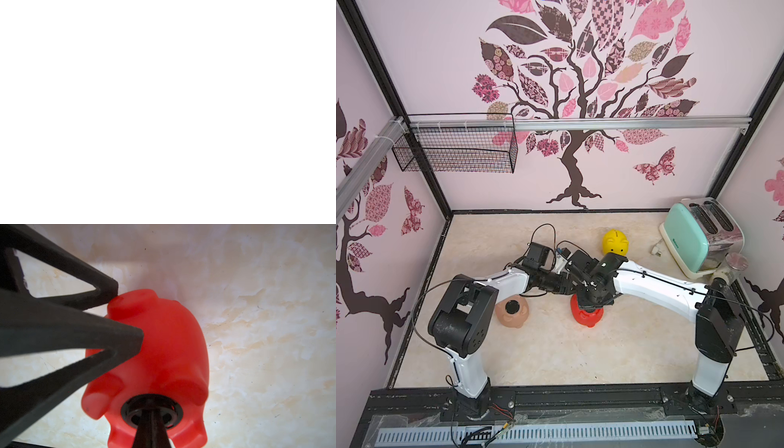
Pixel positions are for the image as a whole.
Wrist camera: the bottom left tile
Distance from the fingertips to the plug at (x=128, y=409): 1.8 centimetres.
